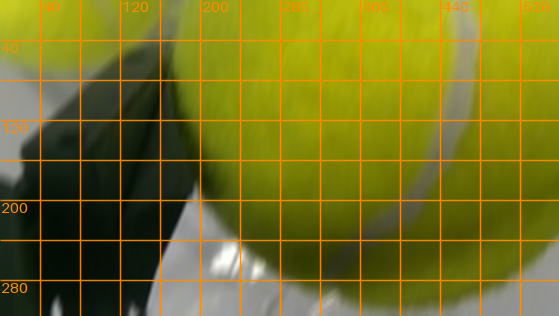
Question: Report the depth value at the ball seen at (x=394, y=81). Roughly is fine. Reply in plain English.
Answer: Approximately 0.07m.

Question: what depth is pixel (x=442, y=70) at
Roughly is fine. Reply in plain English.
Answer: Estimated at 0.07m.

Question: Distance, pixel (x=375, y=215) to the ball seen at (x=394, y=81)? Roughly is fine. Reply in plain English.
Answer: roughly 0.02m

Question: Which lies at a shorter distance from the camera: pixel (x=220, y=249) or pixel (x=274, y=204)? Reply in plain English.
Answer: It's pixel (x=274, y=204).

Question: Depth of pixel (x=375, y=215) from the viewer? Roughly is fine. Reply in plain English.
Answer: Around 0.07m.

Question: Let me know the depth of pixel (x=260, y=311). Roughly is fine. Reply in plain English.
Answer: Its depth is about 0.26m.

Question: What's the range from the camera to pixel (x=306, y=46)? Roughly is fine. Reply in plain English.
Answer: Pixel (x=306, y=46) sits about 0.07m away.

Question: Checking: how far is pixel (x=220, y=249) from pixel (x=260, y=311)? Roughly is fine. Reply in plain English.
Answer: Approximately 0.03m.

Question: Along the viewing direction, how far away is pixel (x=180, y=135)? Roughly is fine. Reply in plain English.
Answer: It's about 0.10m away.

